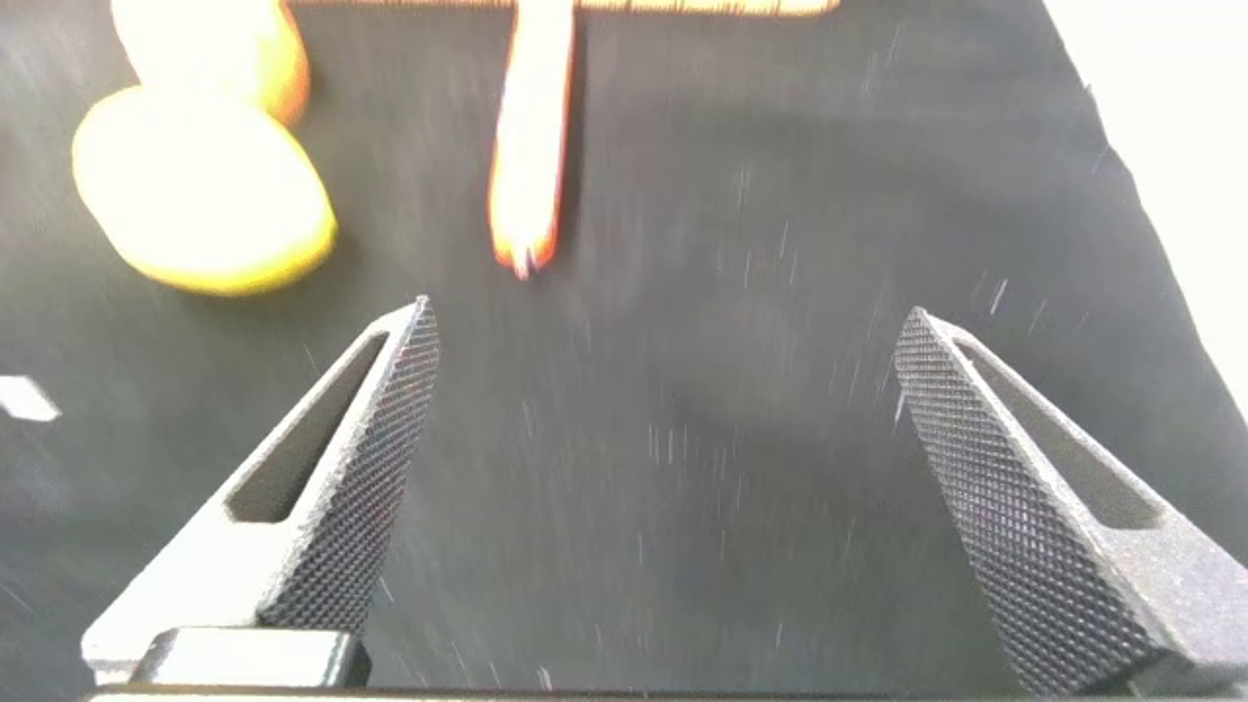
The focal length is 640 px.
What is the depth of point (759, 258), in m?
0.273
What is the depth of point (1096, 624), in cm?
7.4
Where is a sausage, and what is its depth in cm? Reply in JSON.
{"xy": [531, 135], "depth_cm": 28.6}
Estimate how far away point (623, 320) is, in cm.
25.9
